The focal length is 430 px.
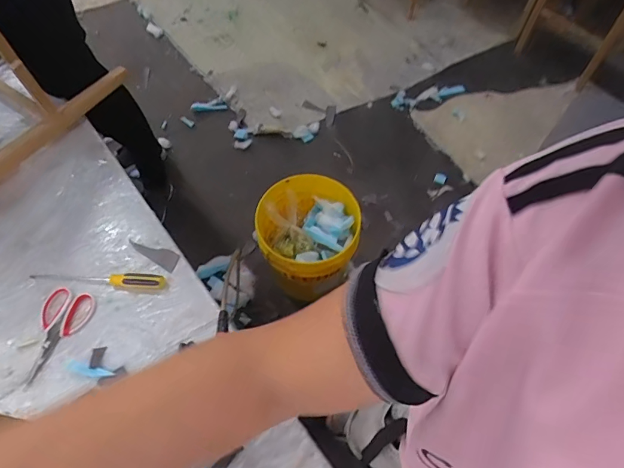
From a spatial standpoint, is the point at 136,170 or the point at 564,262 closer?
the point at 564,262

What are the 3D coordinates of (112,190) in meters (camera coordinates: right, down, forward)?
(-0.479, -0.105, 1.022)

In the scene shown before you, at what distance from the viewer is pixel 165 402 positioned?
0.27 m

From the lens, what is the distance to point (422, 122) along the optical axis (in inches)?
79.51

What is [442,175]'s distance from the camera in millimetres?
1827

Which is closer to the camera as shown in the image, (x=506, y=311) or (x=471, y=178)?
(x=506, y=311)

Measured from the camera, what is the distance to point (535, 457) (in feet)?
0.65

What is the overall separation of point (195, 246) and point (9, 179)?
74.8 cm

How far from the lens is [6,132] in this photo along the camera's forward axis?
110.2cm

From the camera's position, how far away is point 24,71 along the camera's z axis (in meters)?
0.95

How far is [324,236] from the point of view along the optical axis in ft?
4.26

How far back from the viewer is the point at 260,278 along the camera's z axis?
152.1 cm

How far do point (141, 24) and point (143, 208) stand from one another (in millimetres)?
1645

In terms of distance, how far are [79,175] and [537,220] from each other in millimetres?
1079

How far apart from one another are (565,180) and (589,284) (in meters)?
0.04

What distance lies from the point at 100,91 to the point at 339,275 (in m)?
0.92

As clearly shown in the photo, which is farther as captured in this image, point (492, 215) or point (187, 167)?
point (187, 167)

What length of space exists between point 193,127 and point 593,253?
189.0cm

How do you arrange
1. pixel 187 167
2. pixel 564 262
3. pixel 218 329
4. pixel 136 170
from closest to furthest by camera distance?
pixel 564 262, pixel 218 329, pixel 136 170, pixel 187 167

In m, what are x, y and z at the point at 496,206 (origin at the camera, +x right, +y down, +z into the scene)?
(0.085, -0.013, 0.199)

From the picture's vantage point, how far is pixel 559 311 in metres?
0.17

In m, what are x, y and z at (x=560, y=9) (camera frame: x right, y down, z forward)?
(1.280, -1.153, 2.224)

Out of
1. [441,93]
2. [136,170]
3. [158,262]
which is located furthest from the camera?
[441,93]
